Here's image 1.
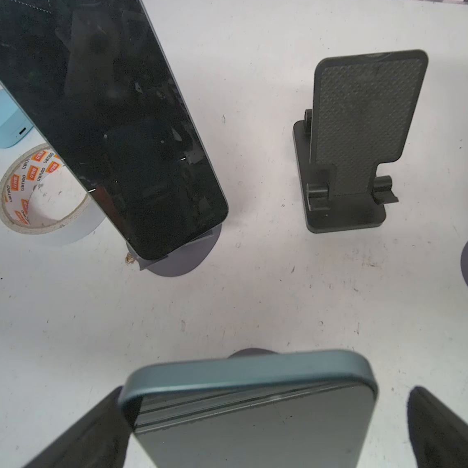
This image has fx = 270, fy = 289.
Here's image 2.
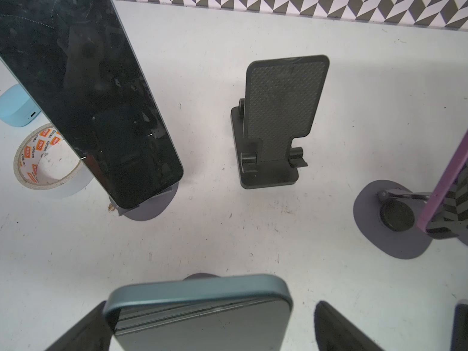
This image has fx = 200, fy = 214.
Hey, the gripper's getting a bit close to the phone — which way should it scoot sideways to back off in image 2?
Right.

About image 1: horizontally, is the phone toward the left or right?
Left.

